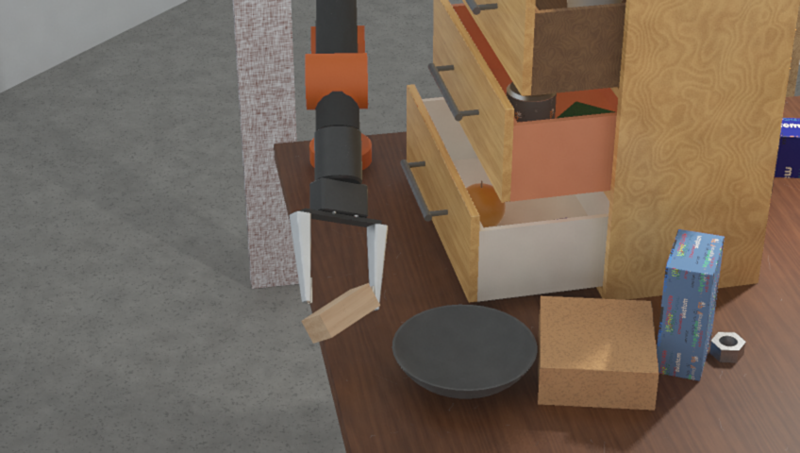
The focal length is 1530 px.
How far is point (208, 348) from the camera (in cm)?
347.0
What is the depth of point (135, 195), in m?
4.05
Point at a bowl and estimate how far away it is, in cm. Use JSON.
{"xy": [464, 350], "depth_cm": 199.6}
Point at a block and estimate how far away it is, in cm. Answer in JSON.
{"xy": [341, 313], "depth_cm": 190.9}
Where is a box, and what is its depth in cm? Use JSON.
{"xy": [596, 353], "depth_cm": 190.0}
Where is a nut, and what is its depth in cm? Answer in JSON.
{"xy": [727, 347], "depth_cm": 197.4}
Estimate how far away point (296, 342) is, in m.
3.49
